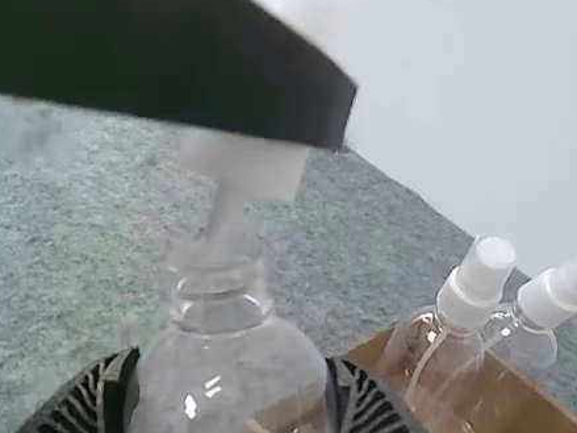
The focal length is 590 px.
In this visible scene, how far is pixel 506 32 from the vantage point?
0.478 meters

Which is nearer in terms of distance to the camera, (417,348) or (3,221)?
(417,348)

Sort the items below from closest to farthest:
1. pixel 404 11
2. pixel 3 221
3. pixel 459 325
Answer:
pixel 459 325 → pixel 3 221 → pixel 404 11

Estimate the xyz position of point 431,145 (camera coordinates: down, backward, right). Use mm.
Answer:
(-63, -544, 128)

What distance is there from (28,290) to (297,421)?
0.297 m

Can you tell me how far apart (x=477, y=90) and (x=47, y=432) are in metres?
0.474

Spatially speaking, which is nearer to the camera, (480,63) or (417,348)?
(417,348)

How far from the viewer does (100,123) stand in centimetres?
55.1

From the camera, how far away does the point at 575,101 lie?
453 mm

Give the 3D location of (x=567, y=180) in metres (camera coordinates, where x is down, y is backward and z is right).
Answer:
(-0.027, -0.468, 0.212)

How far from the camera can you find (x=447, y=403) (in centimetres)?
30.8

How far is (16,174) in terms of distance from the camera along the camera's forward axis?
0.452m

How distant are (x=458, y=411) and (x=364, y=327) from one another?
0.389 feet

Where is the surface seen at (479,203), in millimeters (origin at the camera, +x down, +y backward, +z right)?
(-11, -522, 164)

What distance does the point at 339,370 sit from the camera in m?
0.115

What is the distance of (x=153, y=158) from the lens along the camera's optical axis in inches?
20.80

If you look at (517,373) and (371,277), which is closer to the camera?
(517,373)

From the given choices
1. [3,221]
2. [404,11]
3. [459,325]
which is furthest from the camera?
[404,11]

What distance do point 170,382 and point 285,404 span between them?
0.074ft

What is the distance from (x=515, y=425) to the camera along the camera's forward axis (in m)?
0.331

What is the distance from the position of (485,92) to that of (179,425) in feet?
1.487

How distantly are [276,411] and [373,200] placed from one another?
46.7 cm

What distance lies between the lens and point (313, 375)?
116mm
